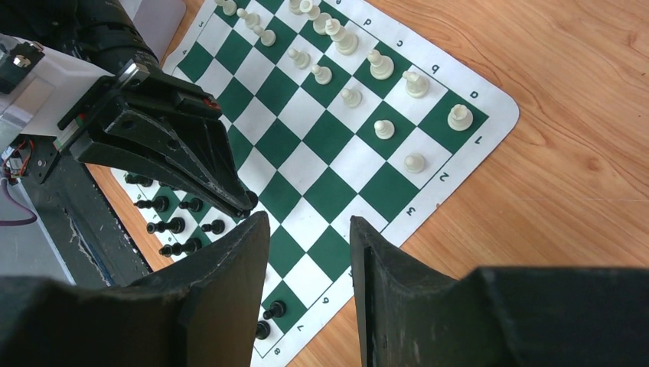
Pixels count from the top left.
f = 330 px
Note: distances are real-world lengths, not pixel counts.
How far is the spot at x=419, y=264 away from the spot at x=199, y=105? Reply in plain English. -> Best guess: 0.215 metres.
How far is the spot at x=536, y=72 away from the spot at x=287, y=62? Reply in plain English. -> Best guess: 0.209 metres.
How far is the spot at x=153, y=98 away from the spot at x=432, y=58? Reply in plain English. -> Best guess: 0.212 metres.
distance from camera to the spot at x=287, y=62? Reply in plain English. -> Around 0.319 metres.
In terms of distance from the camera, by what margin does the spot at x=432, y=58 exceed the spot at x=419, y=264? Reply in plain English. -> 0.174 metres behind.
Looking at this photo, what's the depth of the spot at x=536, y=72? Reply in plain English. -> Somewhere near 0.232 metres.
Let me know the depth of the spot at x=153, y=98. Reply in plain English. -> Estimated at 0.224 metres.
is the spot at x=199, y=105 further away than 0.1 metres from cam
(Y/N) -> Y.
